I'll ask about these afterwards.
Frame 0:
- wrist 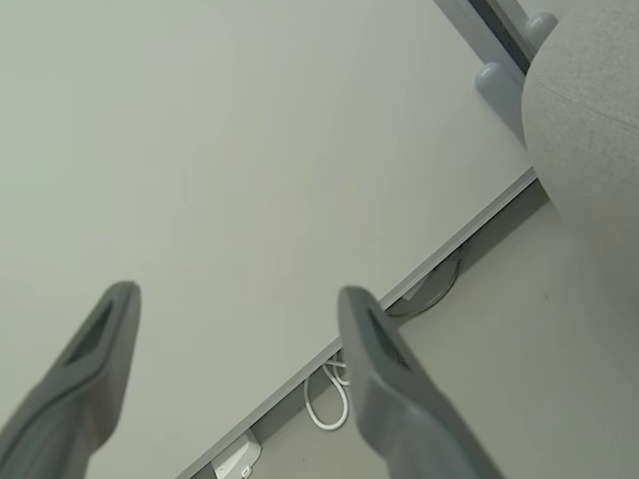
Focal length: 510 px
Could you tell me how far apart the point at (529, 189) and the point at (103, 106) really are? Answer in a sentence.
They're about 65.1 cm apart.
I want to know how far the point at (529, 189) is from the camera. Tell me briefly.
Close to 85.0 cm.
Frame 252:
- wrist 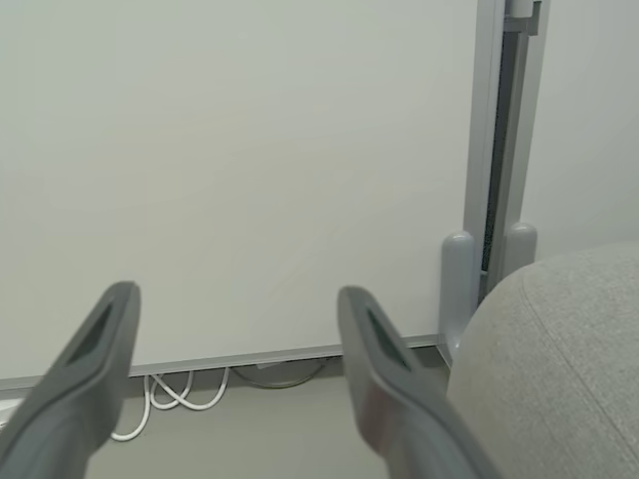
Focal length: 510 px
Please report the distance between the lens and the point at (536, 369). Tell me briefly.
Roughly 33.2 cm.
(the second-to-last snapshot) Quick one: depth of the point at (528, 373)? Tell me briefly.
Close to 63.9 cm.
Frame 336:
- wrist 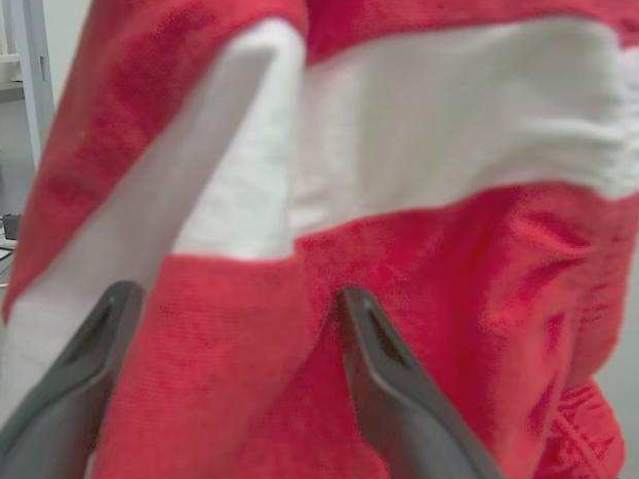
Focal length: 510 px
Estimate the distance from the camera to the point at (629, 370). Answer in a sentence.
The depth is 60.7 cm.
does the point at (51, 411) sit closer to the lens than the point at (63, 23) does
Yes.
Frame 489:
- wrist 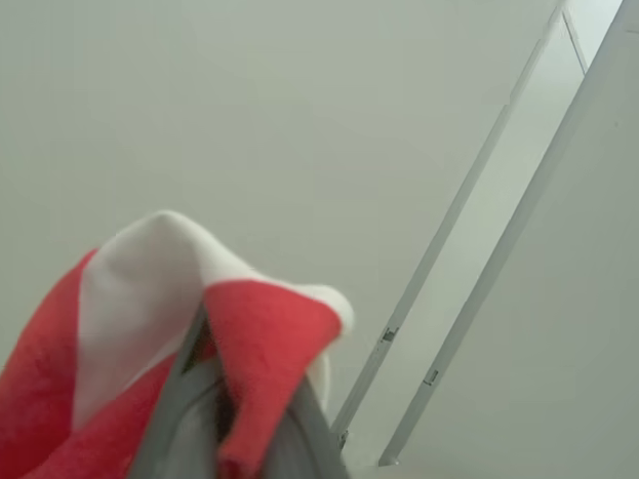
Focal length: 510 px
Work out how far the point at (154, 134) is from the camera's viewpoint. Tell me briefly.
Approximately 56.6 cm.
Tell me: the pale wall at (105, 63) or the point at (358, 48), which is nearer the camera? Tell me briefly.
Going with the pale wall at (105, 63).
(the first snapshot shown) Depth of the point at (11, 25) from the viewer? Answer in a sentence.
I'd estimate 53.3 cm.
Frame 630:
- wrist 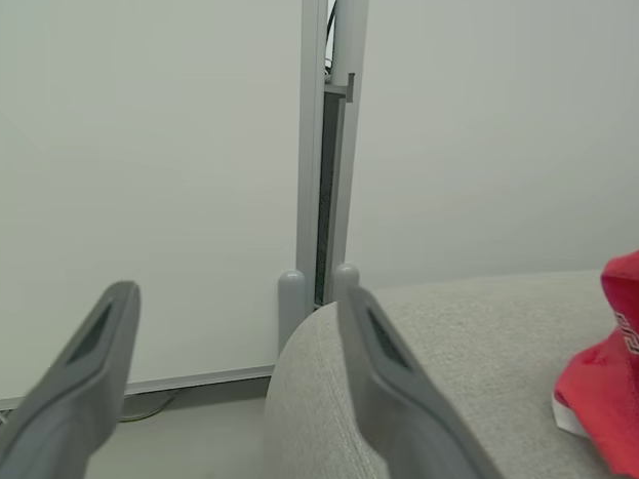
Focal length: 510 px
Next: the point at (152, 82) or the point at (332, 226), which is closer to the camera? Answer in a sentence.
The closer one is the point at (152, 82).
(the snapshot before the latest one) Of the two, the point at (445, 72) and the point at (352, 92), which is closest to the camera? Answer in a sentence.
That would be the point at (352, 92).
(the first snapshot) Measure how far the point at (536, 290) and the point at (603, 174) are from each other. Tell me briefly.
Roughly 40.7 cm.
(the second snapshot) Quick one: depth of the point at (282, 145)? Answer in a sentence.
Its depth is about 59.8 cm.
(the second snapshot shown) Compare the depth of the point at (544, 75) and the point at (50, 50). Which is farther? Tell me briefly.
the point at (544, 75)
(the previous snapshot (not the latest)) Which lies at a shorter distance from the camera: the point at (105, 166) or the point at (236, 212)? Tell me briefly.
Looks like the point at (105, 166).
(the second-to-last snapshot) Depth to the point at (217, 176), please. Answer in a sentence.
It's 65.6 cm away.
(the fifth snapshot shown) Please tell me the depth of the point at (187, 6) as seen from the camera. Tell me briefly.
About 53.7 cm.
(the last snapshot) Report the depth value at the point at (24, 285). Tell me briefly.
Estimated at 59.4 cm.
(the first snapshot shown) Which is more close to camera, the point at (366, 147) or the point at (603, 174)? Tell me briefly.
Looks like the point at (603, 174).
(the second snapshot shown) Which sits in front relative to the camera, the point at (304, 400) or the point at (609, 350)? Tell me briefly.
The point at (609, 350), it seems.
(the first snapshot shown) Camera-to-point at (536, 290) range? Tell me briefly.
71.4 cm, roughly.
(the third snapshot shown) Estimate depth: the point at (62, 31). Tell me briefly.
Depth: 68.5 cm.
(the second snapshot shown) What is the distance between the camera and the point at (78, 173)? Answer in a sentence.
The camera is 57.9 cm from the point at (78, 173).
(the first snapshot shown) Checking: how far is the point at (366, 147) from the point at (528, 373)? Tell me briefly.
~34.8 cm
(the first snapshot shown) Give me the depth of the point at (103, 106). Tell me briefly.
59.0 cm from the camera.
